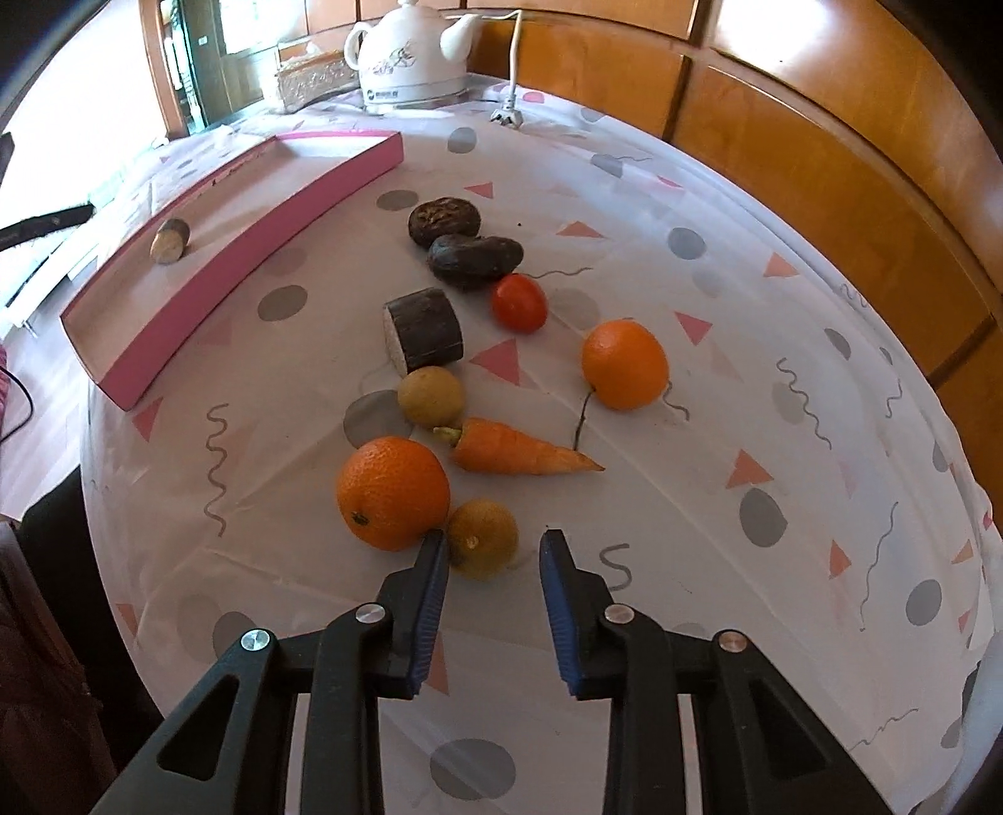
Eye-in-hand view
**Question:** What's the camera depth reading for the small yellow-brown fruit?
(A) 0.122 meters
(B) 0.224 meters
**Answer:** (A) 0.122 meters

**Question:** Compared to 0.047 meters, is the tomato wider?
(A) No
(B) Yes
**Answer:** (A) No

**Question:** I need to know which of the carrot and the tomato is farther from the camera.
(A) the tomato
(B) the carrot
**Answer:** (A) the tomato

